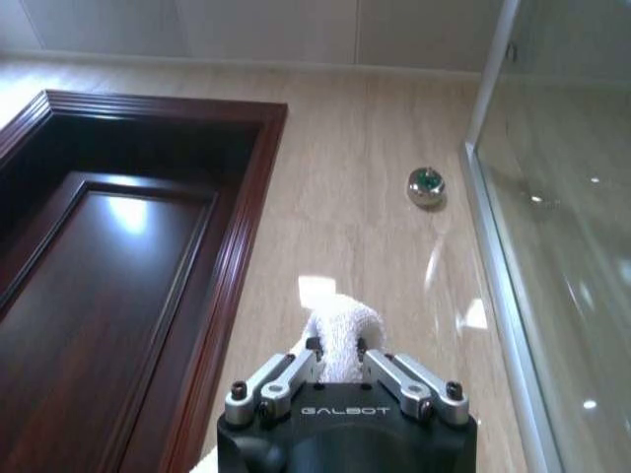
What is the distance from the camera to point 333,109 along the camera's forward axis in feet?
3.09

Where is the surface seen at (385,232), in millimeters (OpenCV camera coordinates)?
(146, -18, 688)

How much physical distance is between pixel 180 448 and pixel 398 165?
2.154 feet

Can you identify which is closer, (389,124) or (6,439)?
(6,439)

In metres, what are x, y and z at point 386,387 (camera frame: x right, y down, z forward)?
(0.032, 0.051, 0.147)

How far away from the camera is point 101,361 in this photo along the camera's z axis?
2.112 ft

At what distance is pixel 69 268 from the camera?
766 mm

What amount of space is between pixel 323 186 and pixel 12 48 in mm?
1246

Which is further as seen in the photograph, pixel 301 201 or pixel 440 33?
pixel 440 33

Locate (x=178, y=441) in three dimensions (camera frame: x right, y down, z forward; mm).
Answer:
(-203, 217, 455)

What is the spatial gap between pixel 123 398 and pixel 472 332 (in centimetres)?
66.1

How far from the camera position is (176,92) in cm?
100.3

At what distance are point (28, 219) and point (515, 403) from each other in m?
1.18

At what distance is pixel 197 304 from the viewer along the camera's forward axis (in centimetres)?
71.3

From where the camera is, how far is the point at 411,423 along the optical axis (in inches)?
4.75

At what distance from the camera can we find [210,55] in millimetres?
1082

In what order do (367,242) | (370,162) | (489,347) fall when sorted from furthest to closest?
(370,162) > (367,242) > (489,347)

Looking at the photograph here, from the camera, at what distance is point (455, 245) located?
66.6cm

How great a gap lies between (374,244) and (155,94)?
2.634 feet

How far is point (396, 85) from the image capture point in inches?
40.04

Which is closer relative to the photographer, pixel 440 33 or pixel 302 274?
pixel 302 274

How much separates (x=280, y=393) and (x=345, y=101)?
92.4cm

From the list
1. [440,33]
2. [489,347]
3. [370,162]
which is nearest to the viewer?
[489,347]
